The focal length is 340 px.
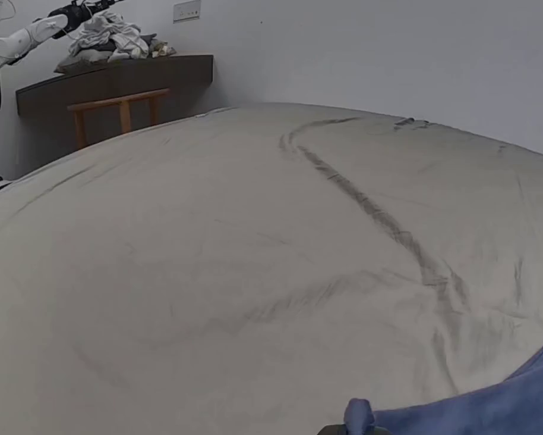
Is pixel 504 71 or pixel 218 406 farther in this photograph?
pixel 504 71

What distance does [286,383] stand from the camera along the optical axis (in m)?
0.19

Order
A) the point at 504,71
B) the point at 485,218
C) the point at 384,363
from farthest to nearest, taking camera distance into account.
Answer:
the point at 504,71, the point at 485,218, the point at 384,363

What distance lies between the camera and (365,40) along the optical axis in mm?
1246

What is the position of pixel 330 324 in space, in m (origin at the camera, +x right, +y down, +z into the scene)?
(0.042, 0.079, 0.237)

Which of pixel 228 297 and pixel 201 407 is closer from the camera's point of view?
pixel 201 407

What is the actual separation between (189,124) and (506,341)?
3.320 feet

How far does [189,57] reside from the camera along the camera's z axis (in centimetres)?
145.7

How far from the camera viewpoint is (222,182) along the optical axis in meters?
0.53

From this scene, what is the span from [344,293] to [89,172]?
22.85 inches

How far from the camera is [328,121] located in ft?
3.52

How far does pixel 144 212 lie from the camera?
43.7 centimetres

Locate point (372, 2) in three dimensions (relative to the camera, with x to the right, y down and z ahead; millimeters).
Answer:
(340, -884, 1171)

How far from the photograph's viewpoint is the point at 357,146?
76.4 centimetres

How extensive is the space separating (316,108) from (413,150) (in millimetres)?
654

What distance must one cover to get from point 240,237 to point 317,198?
0.483ft

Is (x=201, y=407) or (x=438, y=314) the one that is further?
(x=438, y=314)

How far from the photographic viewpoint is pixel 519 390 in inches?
6.17

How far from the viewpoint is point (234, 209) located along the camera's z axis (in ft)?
1.42

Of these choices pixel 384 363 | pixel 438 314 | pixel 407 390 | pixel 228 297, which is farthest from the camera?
pixel 228 297

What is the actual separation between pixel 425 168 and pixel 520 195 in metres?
0.20

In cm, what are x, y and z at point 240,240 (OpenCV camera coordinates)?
(-3.3, 2.3, 36.2)

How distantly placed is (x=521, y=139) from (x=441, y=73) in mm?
417
